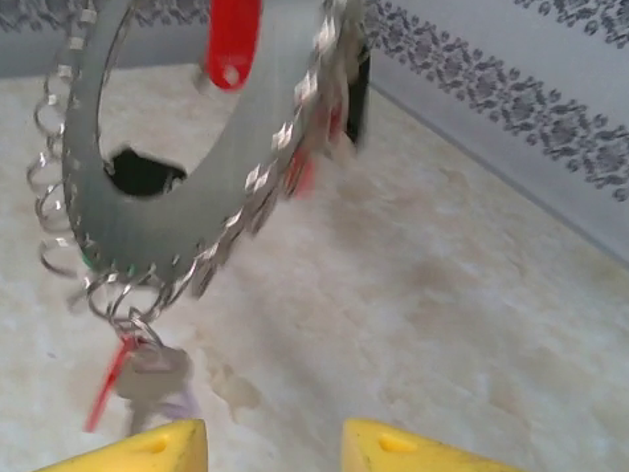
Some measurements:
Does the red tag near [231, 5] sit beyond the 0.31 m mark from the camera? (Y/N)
N
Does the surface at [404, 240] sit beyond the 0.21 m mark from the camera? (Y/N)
Y
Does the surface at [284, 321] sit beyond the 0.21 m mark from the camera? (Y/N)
Y
